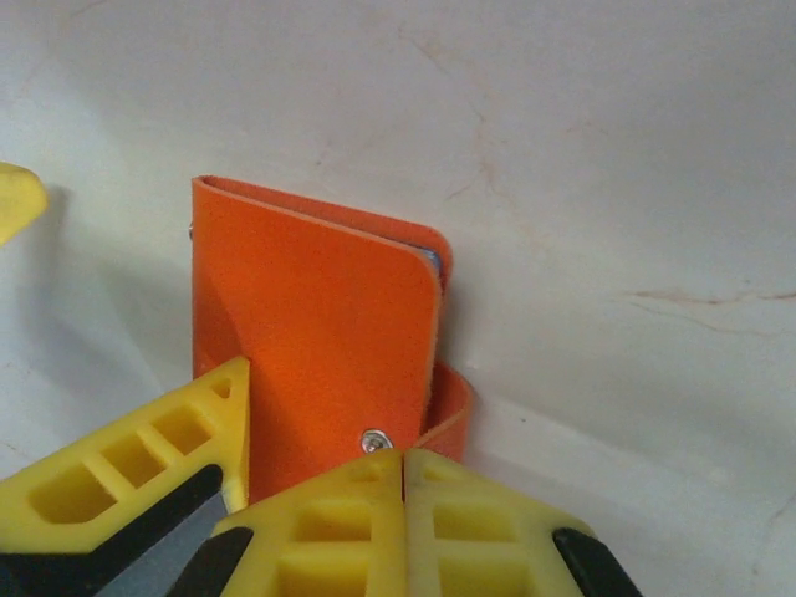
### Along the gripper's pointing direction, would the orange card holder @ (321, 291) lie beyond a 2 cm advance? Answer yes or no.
yes

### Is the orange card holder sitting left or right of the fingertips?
To grasp the orange card holder, the jaws have to slide left.

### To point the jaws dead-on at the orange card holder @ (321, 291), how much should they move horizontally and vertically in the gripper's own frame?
In the gripper's own frame, pointing the fingers straight at the orange card holder @ (321, 291) calls for a shift of 1.9 cm to the left and 2.3 cm up.

